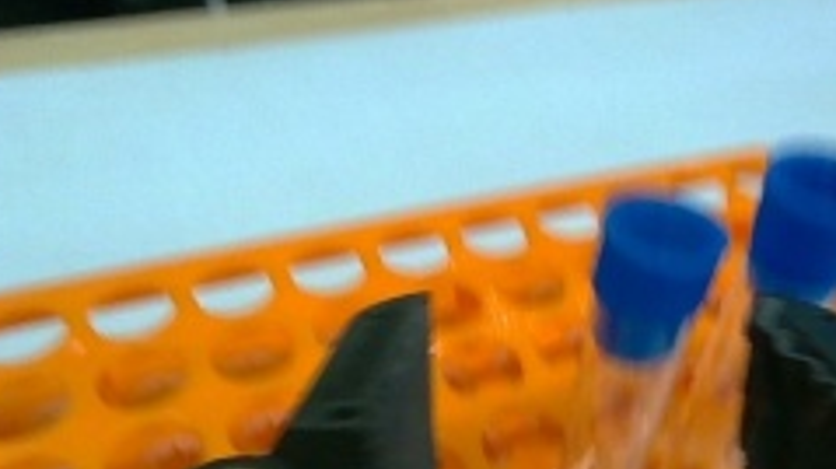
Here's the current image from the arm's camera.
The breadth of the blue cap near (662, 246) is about 0.5 in.
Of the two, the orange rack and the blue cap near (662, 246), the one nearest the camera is the blue cap.
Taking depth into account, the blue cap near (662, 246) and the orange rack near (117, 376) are 5.0 in apart.
